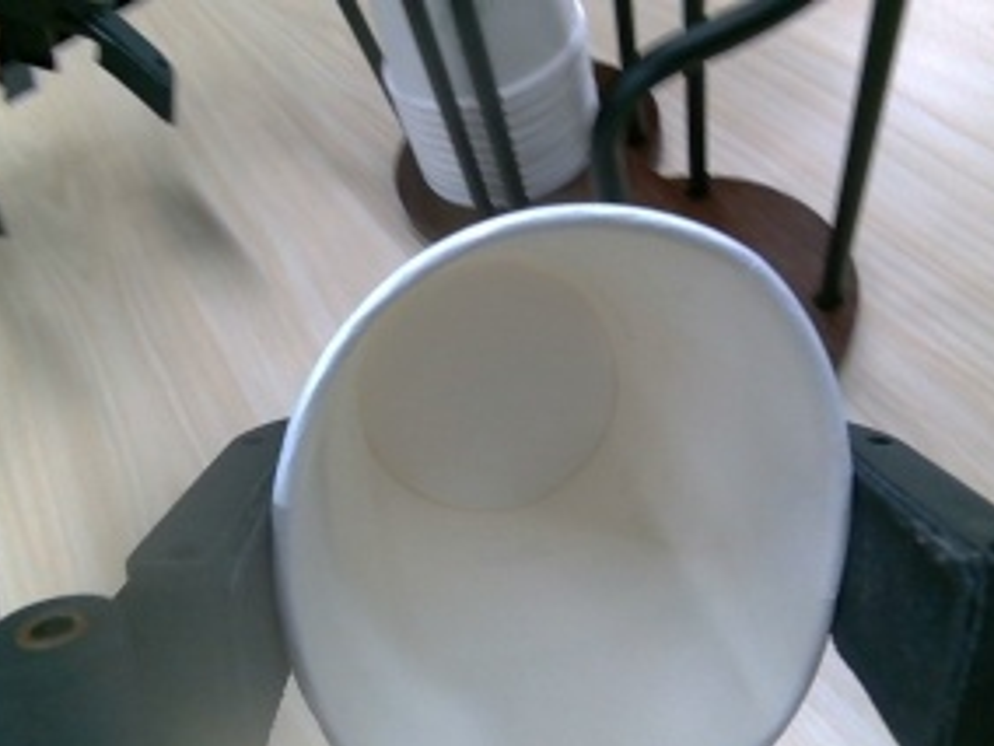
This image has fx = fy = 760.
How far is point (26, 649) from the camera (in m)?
0.062
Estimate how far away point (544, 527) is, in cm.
15.0
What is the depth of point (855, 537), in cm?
8.6
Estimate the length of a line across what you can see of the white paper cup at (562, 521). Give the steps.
Real size ≈ 6.3 cm
Edges: (274, 521), (845, 521)
Apparent size = 845 - 274 = 571 px
